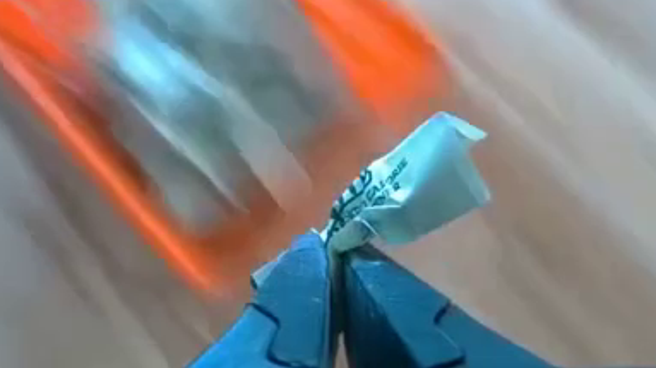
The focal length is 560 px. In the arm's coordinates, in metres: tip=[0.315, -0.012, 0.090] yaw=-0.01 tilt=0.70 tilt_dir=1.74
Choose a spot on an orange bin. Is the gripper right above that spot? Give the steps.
Orange bin: pixel (24, 11)
Spot straight below the gripper: (358, 301)
Gap right in the picture: about -0.151 m
Gap up in the picture: about 0.133 m
Picture right, in the arm's axes = (cos(yaw), sin(yaw)) = (cos(-0.01), sin(-0.01)) = (1.000, -0.010)
Picture up, in the arm's axes = (-sin(yaw), cos(yaw)) = (0.010, 1.000)
Move = gap right * picture right + gap up * picture up = -0.151 * (1.000, -0.010) + 0.133 * (0.010, 1.000) = (-0.150, 0.135) m
New position = tip + move = (0.315, -0.012) + (-0.150, 0.135) = (0.165, 0.123) m
Length of the move = sqrt((-0.150)^2 + 0.135^2) = 0.202 m
Lined up (within 0.02 m)? 0.202 >= 0.02, so no
